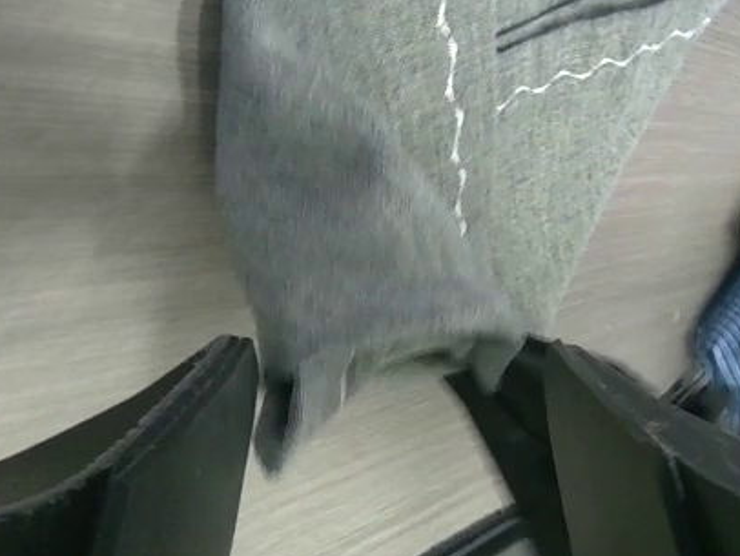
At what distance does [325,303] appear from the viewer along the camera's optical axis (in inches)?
6.89

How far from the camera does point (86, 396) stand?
19.3 cm

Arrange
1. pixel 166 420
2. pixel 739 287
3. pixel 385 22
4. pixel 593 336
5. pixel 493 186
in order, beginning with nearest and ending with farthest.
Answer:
pixel 166 420, pixel 385 22, pixel 493 186, pixel 593 336, pixel 739 287

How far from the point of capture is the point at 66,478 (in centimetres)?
7.8

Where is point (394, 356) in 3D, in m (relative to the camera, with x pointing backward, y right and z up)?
(-0.193, 0.007, -0.021)

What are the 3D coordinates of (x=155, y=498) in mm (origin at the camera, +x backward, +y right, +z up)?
(-92, -27, -28)

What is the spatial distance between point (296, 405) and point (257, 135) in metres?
0.067

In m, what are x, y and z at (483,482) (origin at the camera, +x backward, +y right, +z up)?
(-0.383, 0.061, -0.110)

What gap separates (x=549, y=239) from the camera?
31.6 cm

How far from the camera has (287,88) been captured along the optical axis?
17.9cm

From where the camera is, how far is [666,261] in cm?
43.9

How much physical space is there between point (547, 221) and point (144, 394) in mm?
232

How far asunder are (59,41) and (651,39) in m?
0.243

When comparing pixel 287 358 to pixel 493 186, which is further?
pixel 493 186

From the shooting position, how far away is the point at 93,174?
0.555ft

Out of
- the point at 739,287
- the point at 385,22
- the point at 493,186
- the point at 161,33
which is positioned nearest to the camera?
the point at 161,33

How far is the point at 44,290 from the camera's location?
173mm

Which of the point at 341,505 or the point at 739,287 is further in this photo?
the point at 739,287

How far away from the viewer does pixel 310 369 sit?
173 mm

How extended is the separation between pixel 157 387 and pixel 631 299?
0.367 meters

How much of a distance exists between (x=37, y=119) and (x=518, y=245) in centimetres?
19.9

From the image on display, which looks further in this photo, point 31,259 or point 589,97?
point 589,97
